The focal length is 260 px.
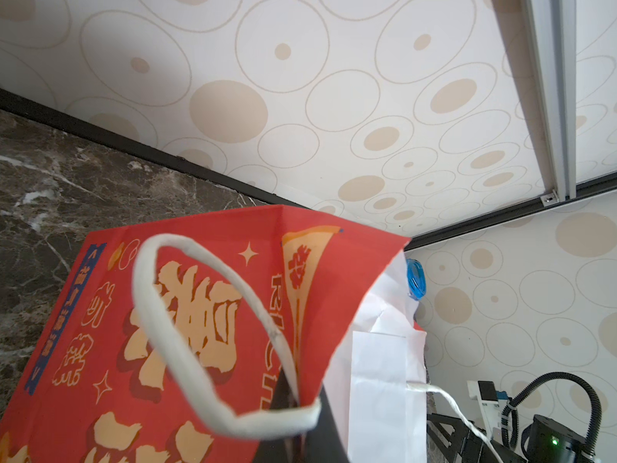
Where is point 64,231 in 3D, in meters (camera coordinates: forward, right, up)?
(0.262, -0.258, 0.000)

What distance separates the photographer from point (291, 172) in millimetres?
497

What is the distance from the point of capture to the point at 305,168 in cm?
49.5

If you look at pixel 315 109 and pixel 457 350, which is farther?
pixel 457 350

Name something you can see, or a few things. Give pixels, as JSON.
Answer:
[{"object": "white string handle", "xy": [155, 305]}]

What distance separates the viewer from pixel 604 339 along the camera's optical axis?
0.625m

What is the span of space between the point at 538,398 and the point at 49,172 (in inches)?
42.12

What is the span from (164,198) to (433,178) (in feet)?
1.743

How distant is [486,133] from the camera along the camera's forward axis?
1.523ft

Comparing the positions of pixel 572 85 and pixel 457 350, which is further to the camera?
pixel 457 350

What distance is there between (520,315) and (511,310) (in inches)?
0.87

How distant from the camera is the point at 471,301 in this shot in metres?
0.805

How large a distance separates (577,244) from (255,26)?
87.4 cm

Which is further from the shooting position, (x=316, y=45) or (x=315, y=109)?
(x=315, y=109)

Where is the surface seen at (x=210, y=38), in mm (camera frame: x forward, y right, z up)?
(266, -103, 188)

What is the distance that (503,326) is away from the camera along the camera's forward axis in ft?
2.443

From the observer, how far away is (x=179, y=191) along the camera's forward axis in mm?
369

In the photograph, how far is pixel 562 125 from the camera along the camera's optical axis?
413 millimetres
